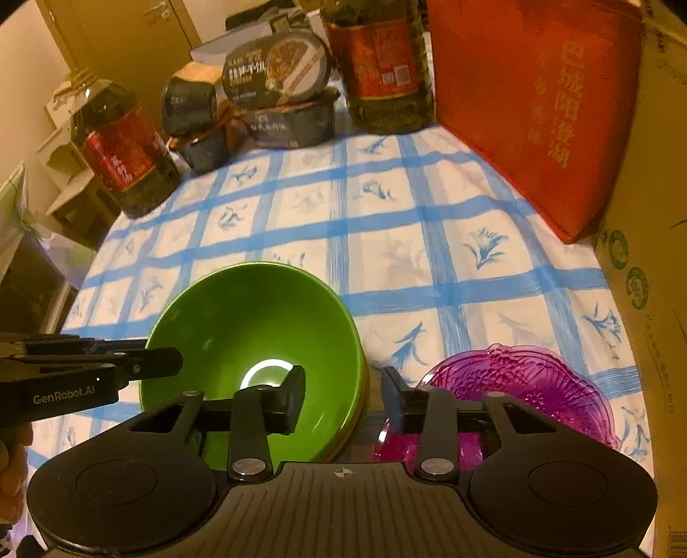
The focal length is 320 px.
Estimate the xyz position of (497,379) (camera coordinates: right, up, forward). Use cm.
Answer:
(11.9, -6.3, 22.1)

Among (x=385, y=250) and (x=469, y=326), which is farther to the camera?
(x=385, y=250)

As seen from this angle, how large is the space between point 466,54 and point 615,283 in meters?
0.33

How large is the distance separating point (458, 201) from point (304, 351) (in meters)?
0.28

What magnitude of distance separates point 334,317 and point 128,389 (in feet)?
1.07

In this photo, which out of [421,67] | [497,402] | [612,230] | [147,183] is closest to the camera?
[497,402]

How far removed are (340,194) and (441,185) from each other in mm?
137

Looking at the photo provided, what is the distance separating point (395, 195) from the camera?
15.76 inches

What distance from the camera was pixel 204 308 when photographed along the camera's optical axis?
195mm

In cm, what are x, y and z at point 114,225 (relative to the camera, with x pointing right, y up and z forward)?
(-51.4, 16.2, 58.2)

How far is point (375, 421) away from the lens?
25.6 cm

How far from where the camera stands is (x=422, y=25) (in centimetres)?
35.8

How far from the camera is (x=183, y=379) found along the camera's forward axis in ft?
0.60

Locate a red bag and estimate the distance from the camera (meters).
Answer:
(537,107), 0.246 meters

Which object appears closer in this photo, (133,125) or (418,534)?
(418,534)

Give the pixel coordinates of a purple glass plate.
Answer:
[528, 386]

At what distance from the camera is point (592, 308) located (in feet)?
0.83

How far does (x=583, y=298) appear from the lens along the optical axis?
0.860 feet

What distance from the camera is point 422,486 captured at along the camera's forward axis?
0.05 metres
